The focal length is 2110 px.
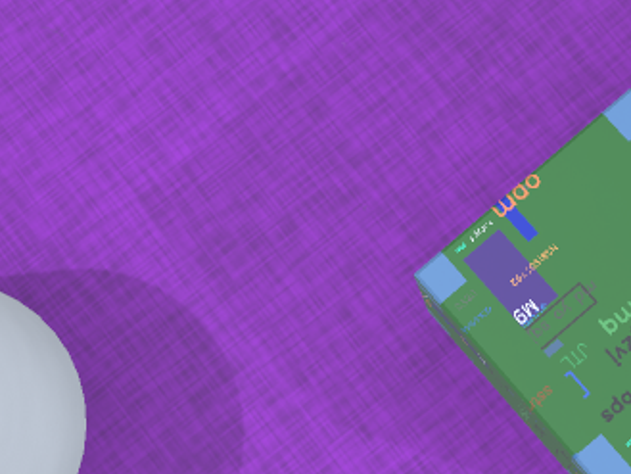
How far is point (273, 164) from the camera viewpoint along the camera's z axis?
22.32 inches

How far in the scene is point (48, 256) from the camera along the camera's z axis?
569 mm

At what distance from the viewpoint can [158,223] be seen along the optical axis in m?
0.568

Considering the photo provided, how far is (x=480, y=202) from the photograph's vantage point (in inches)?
22.04

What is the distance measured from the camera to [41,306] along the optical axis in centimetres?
56.7

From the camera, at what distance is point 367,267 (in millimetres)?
560

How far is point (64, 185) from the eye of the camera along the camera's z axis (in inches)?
22.51

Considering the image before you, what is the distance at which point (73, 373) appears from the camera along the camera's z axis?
55.8cm

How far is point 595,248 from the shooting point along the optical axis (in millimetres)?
478
